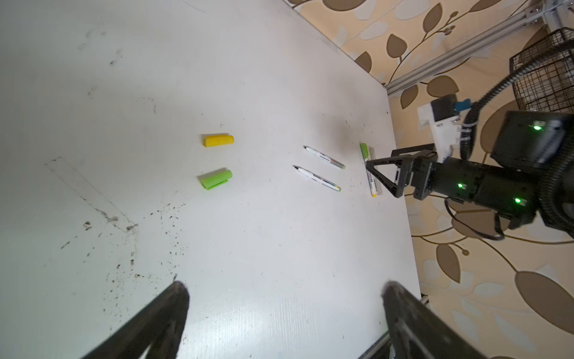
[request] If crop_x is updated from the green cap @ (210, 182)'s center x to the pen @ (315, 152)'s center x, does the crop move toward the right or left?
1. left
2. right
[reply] 2. right
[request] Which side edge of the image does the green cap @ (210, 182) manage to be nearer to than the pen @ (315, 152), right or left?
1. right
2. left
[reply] 2. left
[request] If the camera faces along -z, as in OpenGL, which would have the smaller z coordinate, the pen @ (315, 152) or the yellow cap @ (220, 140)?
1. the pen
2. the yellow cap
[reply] 1. the pen
